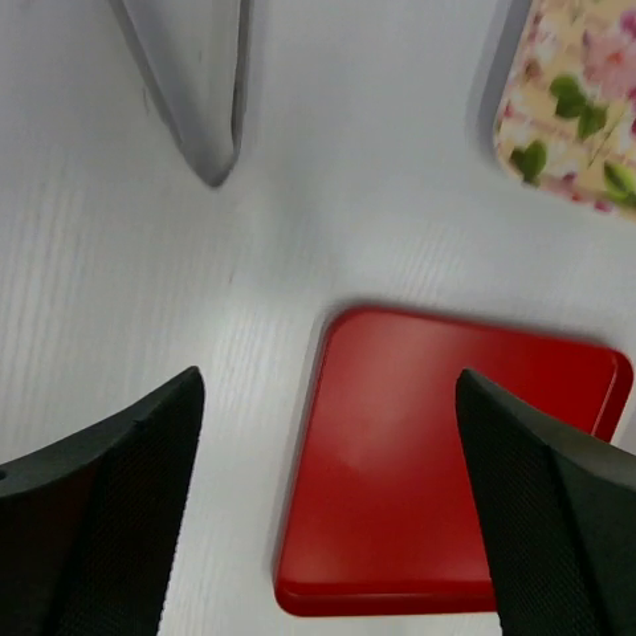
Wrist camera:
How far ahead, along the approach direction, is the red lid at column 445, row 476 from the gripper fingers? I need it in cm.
4.2 cm ahead.
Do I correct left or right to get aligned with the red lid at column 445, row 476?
Right, that's it.
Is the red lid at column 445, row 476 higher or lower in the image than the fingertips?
In the image, the red lid at column 445, row 476 appears lower than the fingertips.
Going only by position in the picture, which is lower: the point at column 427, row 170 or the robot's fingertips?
The robot's fingertips are lower in the picture.
